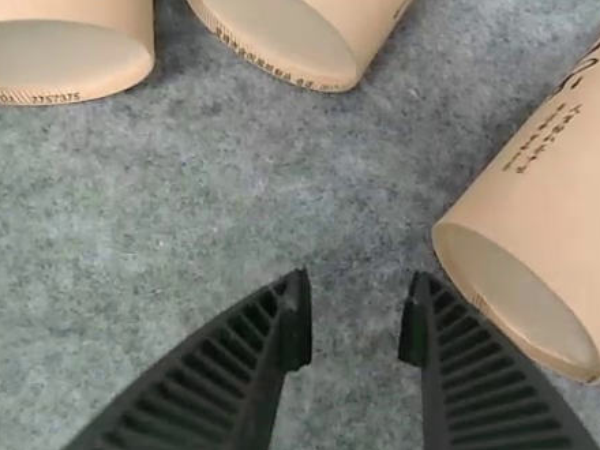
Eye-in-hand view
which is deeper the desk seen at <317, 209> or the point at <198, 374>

desk seen at <317, 209>

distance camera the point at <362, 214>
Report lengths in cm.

17.5

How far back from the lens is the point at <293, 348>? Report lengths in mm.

121

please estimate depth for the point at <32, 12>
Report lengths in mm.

125

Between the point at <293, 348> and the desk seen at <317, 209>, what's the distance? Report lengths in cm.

6.1

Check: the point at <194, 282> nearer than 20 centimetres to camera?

yes

